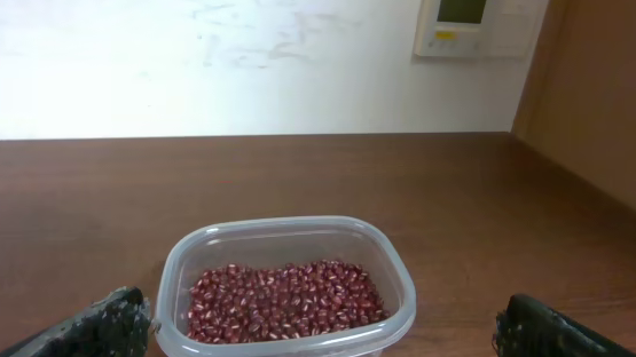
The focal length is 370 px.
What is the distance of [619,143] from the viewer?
521 millimetres

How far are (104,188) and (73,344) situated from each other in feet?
1.451

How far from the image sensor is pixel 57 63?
51.6cm

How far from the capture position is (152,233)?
388 mm

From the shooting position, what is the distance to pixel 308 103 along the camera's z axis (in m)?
0.623

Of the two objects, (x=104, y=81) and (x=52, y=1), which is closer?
(x=52, y=1)

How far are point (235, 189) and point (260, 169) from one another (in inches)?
2.42

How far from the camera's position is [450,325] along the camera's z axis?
310 mm

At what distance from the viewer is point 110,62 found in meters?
0.529

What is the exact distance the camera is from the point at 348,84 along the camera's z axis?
62.1cm

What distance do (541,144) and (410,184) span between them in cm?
31.8

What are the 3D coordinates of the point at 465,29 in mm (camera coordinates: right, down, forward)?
(248, -251, 611)

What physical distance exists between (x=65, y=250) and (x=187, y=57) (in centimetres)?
31.3

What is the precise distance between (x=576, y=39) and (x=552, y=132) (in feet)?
0.504

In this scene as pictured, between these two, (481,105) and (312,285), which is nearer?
(312,285)

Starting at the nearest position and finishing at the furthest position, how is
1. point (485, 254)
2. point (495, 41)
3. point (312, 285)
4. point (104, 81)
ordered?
point (312, 285) < point (485, 254) < point (104, 81) < point (495, 41)

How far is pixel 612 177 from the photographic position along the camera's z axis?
53.2 centimetres

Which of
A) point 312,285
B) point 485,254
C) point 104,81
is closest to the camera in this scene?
point 312,285

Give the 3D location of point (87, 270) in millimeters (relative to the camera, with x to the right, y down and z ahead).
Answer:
(-206, 83, 338)

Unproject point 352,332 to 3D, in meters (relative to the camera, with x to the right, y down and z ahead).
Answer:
(0.020, 0.087, 0.210)

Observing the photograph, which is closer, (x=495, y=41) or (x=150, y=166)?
(x=150, y=166)

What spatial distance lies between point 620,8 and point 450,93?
0.263 meters

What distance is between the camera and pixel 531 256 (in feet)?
1.298
